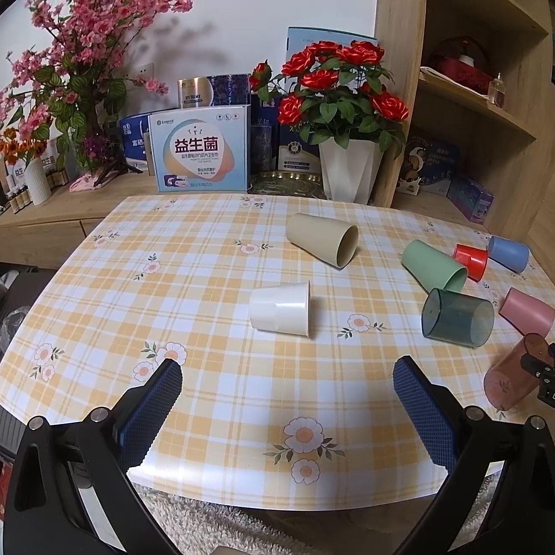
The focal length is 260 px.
1. In this picture, how far from the camera is the worktop seen at column 210, row 239 in millimetres?
452 mm
2. What width must the gripper clear to close on the beige cup seen at column 323, row 244 in millimetres?
64 mm
3. which is nearer, the blue cup seen at column 509, row 253 or the green cup seen at column 432, row 264
the green cup
4. please estimate depth for the teal cup seen at column 458, row 317
Use millimetres.
279 mm
5. Depth-wise, the white cup seen at column 280, row 308 or the beige cup seen at column 323, row 244: which comes first?
the white cup
6. Distance of the red cup seen at column 472, row 261 from the lens in millimetres?
399 mm
